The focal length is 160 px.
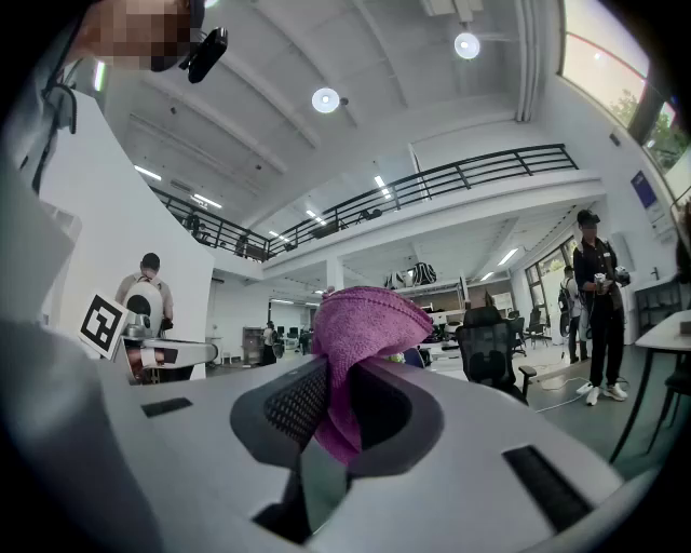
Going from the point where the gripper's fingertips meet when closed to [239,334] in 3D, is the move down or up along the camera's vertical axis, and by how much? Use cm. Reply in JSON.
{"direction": "down", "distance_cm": 180.6}

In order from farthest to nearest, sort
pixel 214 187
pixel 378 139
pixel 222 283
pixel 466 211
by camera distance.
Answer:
pixel 214 187, pixel 222 283, pixel 378 139, pixel 466 211

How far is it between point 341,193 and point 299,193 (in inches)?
73.85

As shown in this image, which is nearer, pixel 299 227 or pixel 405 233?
pixel 405 233

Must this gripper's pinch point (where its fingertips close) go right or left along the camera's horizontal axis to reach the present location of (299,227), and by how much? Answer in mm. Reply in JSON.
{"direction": "left", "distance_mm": 1177}

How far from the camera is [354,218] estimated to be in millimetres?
3427

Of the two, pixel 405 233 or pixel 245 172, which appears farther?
pixel 245 172

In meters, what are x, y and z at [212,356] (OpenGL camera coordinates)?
(-0.192, -0.121, -0.183)

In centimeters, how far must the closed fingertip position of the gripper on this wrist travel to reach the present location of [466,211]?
272.7

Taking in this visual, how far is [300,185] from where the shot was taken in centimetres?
453.1

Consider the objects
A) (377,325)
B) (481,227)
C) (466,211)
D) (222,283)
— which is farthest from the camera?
(222,283)

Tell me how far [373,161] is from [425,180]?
275.7 cm

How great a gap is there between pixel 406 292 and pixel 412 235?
0.877m

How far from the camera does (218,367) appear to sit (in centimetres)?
312.7

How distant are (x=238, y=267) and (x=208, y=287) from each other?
2.067m

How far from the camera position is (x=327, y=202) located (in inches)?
242.48

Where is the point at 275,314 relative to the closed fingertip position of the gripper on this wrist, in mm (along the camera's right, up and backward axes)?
(-2548, -1471, -5630)

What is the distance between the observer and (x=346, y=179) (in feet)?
16.962

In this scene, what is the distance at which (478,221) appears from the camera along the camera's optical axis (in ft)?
6.224

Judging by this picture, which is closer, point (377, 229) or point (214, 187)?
point (377, 229)

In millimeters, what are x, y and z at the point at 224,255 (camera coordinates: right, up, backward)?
(-2953, 460, -3465)

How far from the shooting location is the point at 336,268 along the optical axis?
3.009 metres

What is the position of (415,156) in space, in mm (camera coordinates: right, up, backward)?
(1730, 2884, -3280)

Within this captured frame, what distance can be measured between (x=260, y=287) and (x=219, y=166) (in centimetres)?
439.8

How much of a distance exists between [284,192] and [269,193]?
38.50 inches

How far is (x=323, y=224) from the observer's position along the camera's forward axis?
12.730 ft

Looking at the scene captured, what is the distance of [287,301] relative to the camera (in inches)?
240.25
